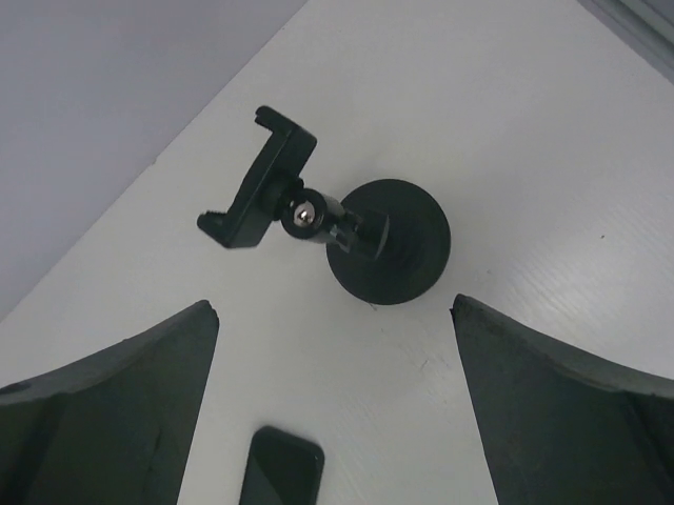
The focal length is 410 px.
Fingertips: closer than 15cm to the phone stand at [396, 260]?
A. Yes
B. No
B. No

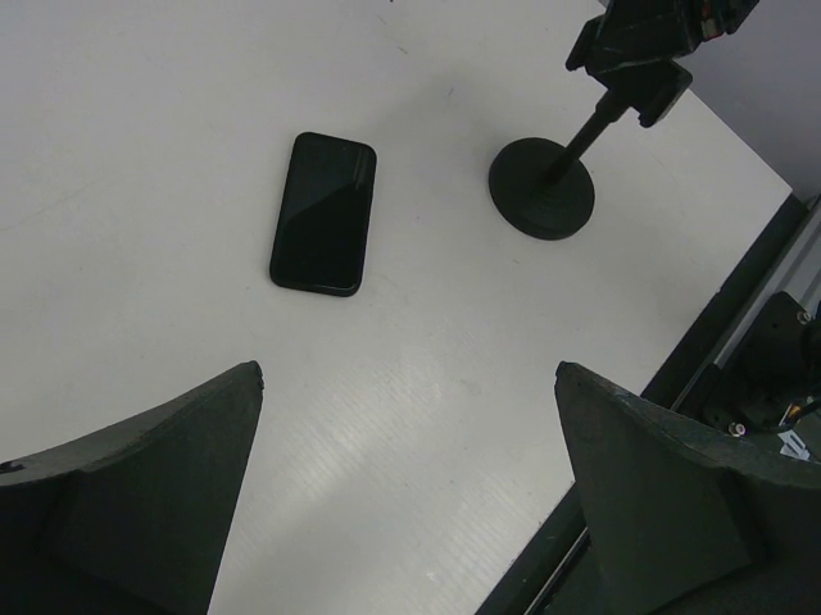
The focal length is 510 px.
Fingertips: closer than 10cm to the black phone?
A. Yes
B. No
B. No

